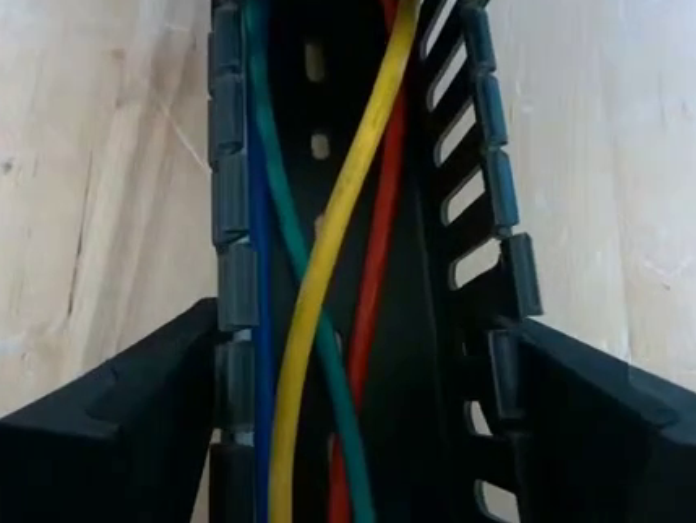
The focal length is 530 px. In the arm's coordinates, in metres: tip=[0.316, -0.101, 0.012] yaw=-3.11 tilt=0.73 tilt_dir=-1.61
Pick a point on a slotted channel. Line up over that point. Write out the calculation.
Slotted channel: pixel (495, 202)
Spot straight below the gripper: (334, 329)
Gap right in the picture ≈ 0.023 m
Gap up in the picture ≈ 0.015 m
Picture right, in the arm's axes = (cos(yaw), sin(yaw)) = (cos(-3.11), sin(-3.11)) = (-1.000, -0.032)
Picture up, in the arm's axes = (-sin(yaw), cos(yaw)) = (0.032, -1.000)
Move = gap right × picture right + gap up × picture up = 0.023 × (-1.000, -0.032) + 0.015 × (0.032, -1.000) = (-0.023, -0.016) m
New position = tip + move = (0.316, -0.101) + (-0.023, -0.016) = (0.293, -0.117) m
Distance to move = √((-0.023)² + (-0.016)²) = 0.028 m
Already lined up (within 0.02 m)? 0.028 ≥ 0.02, so no
